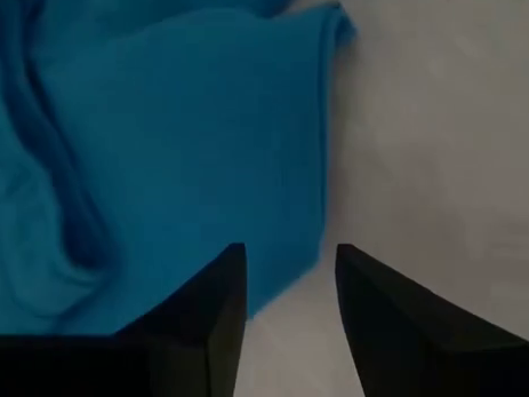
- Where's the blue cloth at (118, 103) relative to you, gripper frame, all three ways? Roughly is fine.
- Left by 0.07 meters, up by 0.03 meters and forward by 0.07 meters
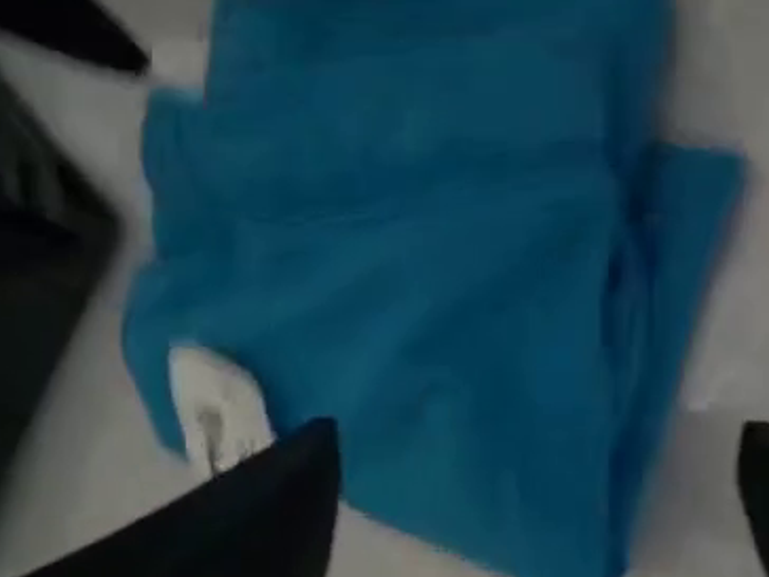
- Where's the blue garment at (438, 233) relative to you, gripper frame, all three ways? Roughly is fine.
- Left by 0.02 meters, up by 0.01 meters and forward by 0.09 meters
